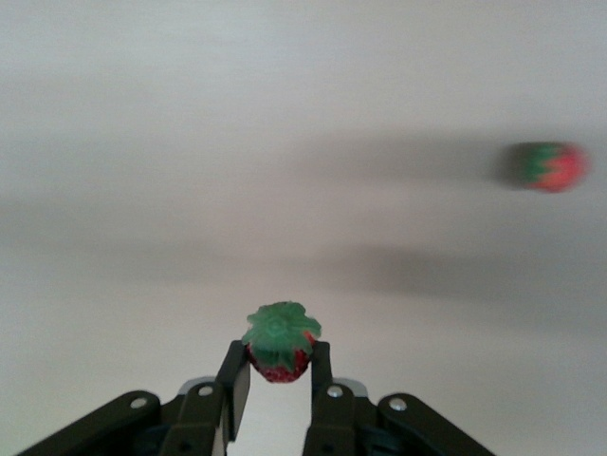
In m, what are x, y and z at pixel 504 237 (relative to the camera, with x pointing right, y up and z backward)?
(0.145, -0.006, -0.267)

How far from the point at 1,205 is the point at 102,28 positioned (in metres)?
0.181

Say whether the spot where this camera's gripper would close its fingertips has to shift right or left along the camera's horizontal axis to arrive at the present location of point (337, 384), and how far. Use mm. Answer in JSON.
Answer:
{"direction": "right", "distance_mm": 21}

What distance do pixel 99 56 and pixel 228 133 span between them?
10.5 cm

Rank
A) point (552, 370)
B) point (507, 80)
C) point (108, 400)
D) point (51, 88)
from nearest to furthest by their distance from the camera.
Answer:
point (507, 80) < point (51, 88) < point (552, 370) < point (108, 400)

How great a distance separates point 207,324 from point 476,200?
245mm

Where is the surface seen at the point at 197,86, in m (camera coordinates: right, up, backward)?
(-0.076, 0.100, -0.257)

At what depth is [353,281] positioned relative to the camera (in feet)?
0.969

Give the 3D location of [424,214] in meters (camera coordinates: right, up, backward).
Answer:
(0.087, 0.011, -0.269)

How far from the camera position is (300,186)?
273 millimetres

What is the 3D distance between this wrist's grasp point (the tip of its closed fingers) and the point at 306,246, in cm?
13.5

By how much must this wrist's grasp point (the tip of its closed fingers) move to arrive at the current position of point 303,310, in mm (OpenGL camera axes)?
(10, 24, -1)

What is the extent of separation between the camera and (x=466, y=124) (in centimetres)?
24.3

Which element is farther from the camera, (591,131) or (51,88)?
(51,88)

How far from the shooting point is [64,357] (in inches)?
14.47

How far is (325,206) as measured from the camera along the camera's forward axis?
10.88 inches

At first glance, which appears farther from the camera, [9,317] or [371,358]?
[9,317]

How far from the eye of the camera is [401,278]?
0.289 m

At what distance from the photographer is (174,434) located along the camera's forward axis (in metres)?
0.092

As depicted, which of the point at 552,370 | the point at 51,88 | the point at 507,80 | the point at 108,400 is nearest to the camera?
the point at 507,80

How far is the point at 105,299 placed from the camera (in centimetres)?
33.5

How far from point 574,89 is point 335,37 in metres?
0.154

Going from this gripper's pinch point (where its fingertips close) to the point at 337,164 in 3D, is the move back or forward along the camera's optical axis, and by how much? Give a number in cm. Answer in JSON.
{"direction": "forward", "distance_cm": 10.0}

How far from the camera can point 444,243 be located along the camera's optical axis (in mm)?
274

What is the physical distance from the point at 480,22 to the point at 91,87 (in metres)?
0.269

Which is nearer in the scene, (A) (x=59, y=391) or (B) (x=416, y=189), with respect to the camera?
(B) (x=416, y=189)

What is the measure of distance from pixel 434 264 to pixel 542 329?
0.339 feet
